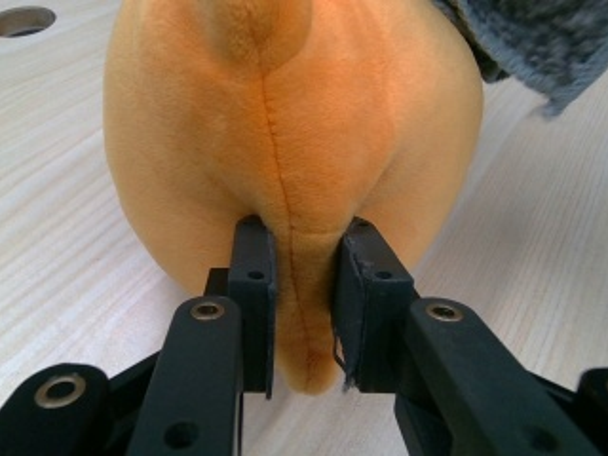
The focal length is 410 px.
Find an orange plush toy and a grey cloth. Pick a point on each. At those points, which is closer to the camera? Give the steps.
Orange plush toy: pixel (291, 133), depth ≈ 7.8 cm
Grey cloth: pixel (555, 37), depth ≈ 11.9 cm
Comparison: 7.8 < 11.9
Closer: orange plush toy
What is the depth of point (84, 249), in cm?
17.7
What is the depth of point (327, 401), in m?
0.141
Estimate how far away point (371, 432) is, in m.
0.135
